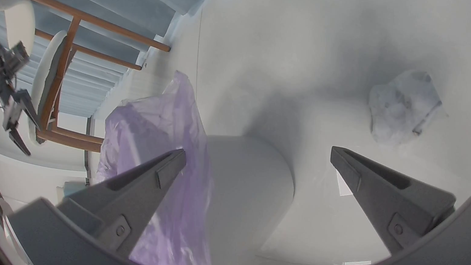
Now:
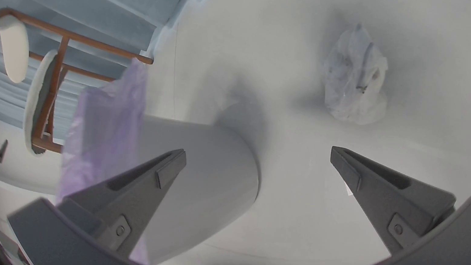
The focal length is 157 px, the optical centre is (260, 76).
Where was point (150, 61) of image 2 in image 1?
[167, 48]
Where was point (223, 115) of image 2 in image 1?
[257, 124]
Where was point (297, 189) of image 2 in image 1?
[330, 205]
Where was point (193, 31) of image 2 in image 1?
[221, 24]
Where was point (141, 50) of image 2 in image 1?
[156, 36]
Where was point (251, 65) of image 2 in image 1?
[294, 77]
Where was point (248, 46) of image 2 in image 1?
[291, 55]
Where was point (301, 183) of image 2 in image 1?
[334, 200]
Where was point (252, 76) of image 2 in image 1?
[295, 89]
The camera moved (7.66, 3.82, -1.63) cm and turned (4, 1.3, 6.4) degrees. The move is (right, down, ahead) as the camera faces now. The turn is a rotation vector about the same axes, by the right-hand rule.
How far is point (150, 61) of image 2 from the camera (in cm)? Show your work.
In image 1: (167, 48)
Lens distortion: too large to triangulate
Depth by eye ≈ 62.0 cm
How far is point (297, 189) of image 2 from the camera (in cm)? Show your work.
In image 1: (330, 205)
Lens distortion: too large to triangulate
Depth by eye ≈ 20.4 cm
